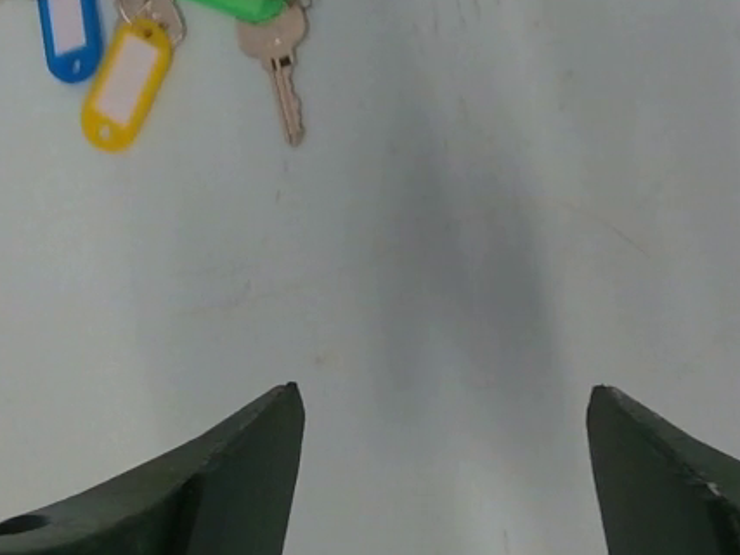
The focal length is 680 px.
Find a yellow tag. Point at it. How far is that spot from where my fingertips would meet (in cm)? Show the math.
Where the fingertips would meet: at (444, 402), depth ~ 14.9 cm
Yellow tag: at (139, 56), depth ~ 25.2 cm
Forward = object depth - fingertip depth = 25.2 - 14.9 = 10.3 cm
Right of the fingertips ~ -11.5 cm
Down from the fingertips ~ -11.8 cm
Distance = sqrt(forward**2 + right**2 + down**2) = sqrt(10.3**2 + (-11.5)**2 + (-11.8)**2) = 19.4 cm
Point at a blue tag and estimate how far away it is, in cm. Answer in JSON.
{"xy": [70, 4], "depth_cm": 25.5}
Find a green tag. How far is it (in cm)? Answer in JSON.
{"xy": [255, 4], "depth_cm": 24.4}
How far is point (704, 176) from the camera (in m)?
0.234
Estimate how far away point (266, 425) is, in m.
0.121
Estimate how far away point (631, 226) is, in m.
0.237
